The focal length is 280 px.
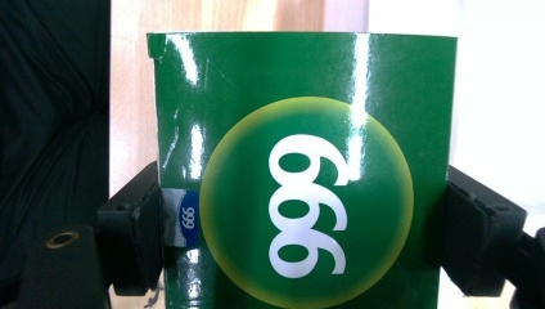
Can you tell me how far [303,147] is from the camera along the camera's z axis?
7.3cm

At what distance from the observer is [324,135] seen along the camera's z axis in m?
0.072

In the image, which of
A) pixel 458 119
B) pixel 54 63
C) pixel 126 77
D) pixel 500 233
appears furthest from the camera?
pixel 54 63

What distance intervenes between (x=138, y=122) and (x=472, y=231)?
26.9 cm

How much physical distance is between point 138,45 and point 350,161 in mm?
256

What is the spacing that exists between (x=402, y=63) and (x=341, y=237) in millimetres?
48

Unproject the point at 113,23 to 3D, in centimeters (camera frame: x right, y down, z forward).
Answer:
(-14.5, -11.9, 25.4)

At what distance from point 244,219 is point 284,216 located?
0.035ft

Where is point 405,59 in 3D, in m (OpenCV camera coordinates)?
(0.034, -0.024, 0.070)

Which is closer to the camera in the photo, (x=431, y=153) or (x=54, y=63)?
(x=431, y=153)

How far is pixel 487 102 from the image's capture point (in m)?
0.307

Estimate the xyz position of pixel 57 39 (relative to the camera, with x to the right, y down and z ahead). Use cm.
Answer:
(-26.9, -14.4, 34.8)

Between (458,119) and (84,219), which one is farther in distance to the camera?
(84,219)

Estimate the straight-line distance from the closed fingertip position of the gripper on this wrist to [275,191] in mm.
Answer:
39

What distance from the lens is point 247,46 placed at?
0.226 ft

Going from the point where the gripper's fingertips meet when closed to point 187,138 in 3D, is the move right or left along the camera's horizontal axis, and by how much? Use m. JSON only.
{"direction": "left", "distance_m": 0.031}

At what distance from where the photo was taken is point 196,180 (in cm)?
7.4

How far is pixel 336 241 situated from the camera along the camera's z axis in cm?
7.7

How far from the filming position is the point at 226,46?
0.069 meters

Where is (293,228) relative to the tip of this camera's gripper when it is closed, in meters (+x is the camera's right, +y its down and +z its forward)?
(-0.003, 0.014, -0.037)

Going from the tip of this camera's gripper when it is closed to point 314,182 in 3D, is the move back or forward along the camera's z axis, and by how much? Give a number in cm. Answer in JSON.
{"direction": "back", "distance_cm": 3.8}

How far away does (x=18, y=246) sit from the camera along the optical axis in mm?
341

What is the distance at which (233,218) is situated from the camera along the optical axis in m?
0.076

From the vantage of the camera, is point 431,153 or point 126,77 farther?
point 126,77

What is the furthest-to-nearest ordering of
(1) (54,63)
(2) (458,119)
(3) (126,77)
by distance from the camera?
(1) (54,63) > (2) (458,119) > (3) (126,77)

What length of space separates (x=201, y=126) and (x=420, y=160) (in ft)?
0.194

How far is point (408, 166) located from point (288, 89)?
0.125 feet
